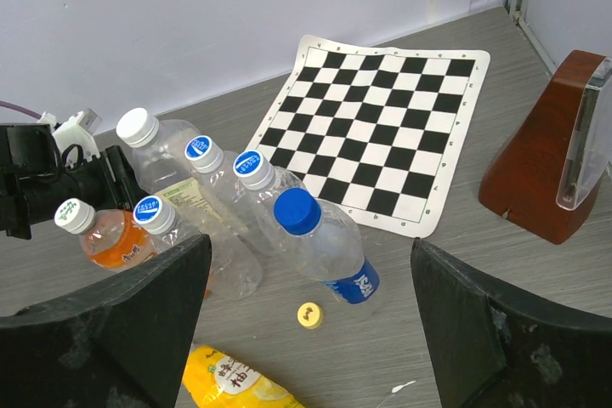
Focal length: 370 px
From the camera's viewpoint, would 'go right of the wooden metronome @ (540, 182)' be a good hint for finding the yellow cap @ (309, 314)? no
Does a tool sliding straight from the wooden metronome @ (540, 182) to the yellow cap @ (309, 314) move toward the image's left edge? yes
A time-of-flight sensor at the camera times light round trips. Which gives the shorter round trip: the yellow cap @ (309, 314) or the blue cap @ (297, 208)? the blue cap
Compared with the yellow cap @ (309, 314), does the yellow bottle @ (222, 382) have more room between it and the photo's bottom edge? no
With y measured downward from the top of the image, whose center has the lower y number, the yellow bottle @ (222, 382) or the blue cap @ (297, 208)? the blue cap
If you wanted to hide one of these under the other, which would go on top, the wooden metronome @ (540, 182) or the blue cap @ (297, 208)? the wooden metronome
